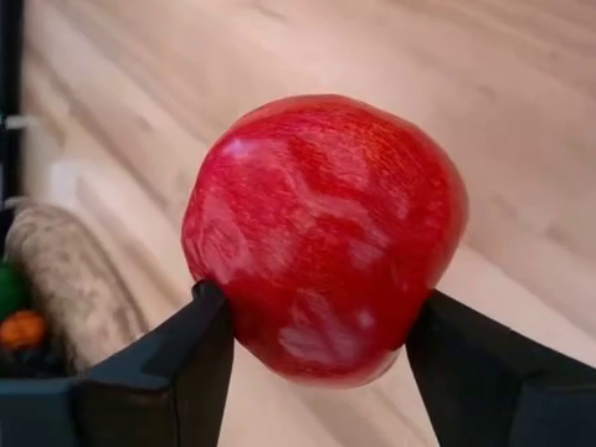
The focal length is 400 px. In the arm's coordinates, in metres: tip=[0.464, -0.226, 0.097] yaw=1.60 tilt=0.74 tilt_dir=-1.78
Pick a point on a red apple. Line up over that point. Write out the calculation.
Red apple: pixel (324, 236)
Where the gripper would land: (323, 295)
Offset right in the picture ≈ 0.013 m
Offset up in the picture ≈ 0.022 m
Picture right, in the arm's axes = (cos(yaw), sin(yaw)) = (cos(1.60), sin(1.60)) = (-0.029, 1.000)
Picture up, in the arm's axes = (-sin(yaw), cos(yaw)) = (-1.000, -0.029)
Move = offset right × picture right + offset up × picture up = 0.013 × (-0.029, 1.000) + 0.022 × (-1.000, -0.029) = (-0.022, 0.012) m
Goal = tip + move = (0.464, -0.226) + (-0.022, 0.012) = (0.442, -0.214) m
Distance to move = √((-0.022)² + 0.012²) = 0.025 m
Already lined up (within 0.02 m)? 0.025 ≥ 0.02, so no
